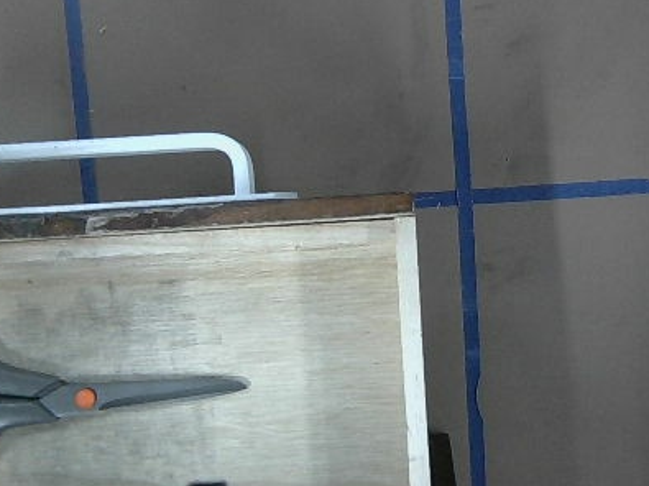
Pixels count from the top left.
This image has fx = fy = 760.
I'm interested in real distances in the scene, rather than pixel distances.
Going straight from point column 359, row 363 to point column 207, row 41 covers 234 mm.
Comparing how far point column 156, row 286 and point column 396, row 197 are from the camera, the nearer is point column 396, row 197.
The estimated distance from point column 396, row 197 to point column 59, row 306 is 198 mm.
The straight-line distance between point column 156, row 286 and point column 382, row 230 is 126 mm.
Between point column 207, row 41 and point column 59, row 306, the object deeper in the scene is point column 207, row 41.
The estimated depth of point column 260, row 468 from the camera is 404 mm.
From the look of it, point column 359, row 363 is 393 mm from the camera.
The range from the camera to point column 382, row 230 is 359 mm.
